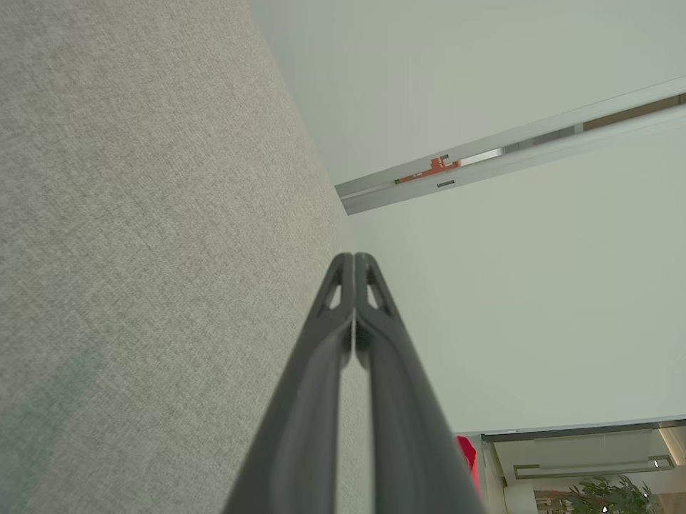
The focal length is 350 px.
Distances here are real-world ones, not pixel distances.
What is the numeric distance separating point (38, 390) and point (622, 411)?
1395 mm

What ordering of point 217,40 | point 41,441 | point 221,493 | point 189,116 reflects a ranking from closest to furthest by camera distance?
point 41,441
point 221,493
point 189,116
point 217,40

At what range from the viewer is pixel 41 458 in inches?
4.65

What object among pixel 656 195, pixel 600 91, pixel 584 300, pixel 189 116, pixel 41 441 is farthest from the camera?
pixel 584 300

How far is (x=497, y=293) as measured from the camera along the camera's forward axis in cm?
85.8

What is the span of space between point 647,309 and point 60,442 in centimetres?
108.5

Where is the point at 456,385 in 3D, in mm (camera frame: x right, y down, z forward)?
(354, 397, 1091)

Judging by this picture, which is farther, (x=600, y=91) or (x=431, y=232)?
(x=431, y=232)

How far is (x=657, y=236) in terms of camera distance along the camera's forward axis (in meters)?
0.71

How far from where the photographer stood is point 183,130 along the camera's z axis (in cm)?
20.4

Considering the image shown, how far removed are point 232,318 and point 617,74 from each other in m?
0.72

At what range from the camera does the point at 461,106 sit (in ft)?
2.09

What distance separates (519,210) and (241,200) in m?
0.66

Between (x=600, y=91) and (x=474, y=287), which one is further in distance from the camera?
(x=474, y=287)

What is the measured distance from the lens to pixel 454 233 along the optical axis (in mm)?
782

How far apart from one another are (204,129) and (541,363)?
1064 mm

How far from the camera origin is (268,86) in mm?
323

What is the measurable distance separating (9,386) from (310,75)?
26.21 inches

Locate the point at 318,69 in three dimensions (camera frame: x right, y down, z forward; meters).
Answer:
(-0.046, -0.356, 0.640)

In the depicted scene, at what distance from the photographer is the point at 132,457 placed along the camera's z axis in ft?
0.48

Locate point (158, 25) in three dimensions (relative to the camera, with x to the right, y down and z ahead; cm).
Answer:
(-11.4, -14.4, 20.4)

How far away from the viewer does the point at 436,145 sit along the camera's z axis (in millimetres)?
686
